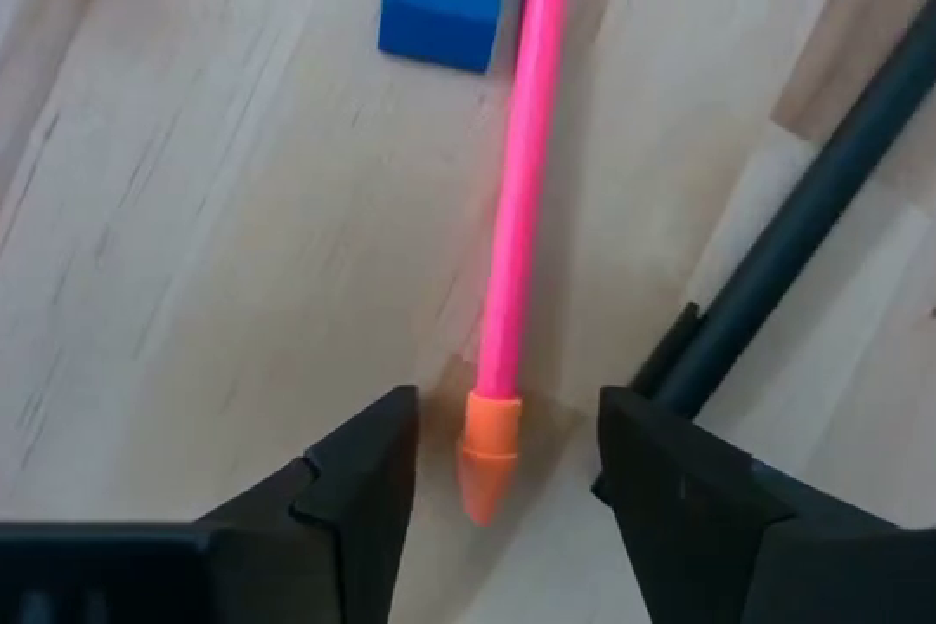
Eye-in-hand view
the pink pencil up/down offset (gripper frame)	Up 32 mm.
end effector to the pink pencil axial	7 mm.
horizontal and vertical TCP correction for the black pen	Right 58 mm; up 38 mm.
the pink pencil sideways correction	Left 2 mm.
gripper lateral delta to the blue eraser	Left 15 mm.
tool tip to the black pen along axis	14 mm.
